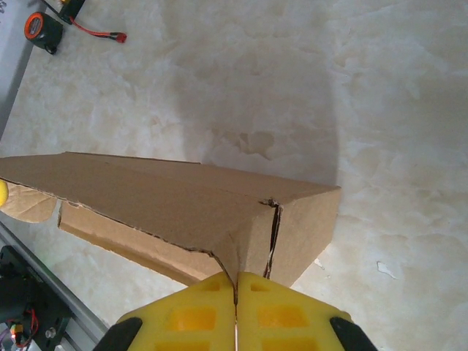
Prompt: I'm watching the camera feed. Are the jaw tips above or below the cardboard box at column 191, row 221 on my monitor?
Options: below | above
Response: below

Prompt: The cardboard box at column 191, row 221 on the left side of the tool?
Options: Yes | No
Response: Yes

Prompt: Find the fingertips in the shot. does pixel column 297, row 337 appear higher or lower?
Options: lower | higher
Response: lower

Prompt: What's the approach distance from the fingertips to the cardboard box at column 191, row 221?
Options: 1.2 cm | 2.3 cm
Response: 1.2 cm

